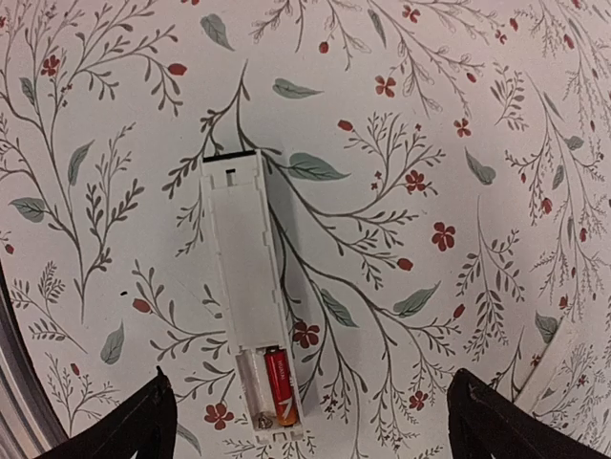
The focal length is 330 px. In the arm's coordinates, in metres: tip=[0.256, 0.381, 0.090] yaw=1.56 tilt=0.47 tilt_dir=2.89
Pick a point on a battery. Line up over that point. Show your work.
Battery: pixel (277, 362)
Going straight down, the gripper lands at: (293, 328)
Offset right in the image ≈ -0.010 m
Offset up in the image ≈ -0.011 m
Image right, in the arm's axes = (cos(yaw), sin(yaw)) = (cos(1.56), sin(1.56)) = (0.011, 1.000)
Image up, in the arm's axes = (-sin(yaw), cos(yaw)) = (-1.000, 0.011)
Move = offset right × image right + offset up × image up = -0.010 × (0.011, 1.000) + (-0.011) × (-1.000, 0.011) = (0.011, -0.010) m
Target = tip + move = (0.256, 0.381) + (0.011, -0.010) = (0.267, 0.371) m
Length of the move = √(0.011² + (-0.010)²) = 0.015 m
Lined up already (within 0.02 m)? 0.015 < 0.02, so yes
